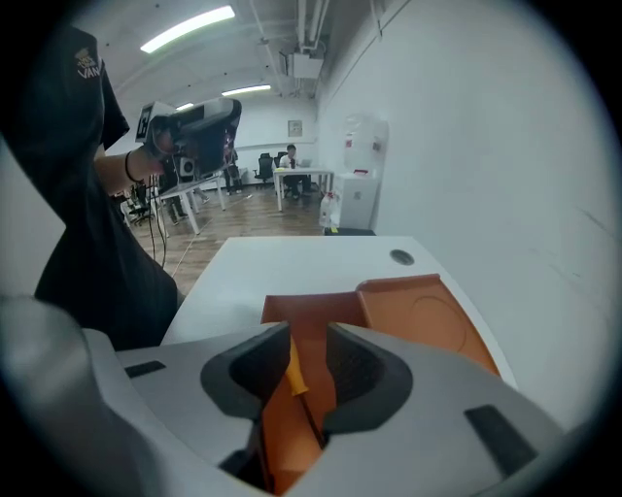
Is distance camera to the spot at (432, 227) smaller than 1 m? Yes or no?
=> Yes.
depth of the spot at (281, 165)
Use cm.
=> 284.6 cm.
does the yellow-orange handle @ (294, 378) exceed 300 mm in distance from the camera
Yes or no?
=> No.
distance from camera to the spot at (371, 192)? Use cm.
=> 103.8 cm.
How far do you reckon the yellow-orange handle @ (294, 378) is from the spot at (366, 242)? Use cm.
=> 36.3 cm.
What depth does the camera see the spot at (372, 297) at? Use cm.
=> 17.0 cm.
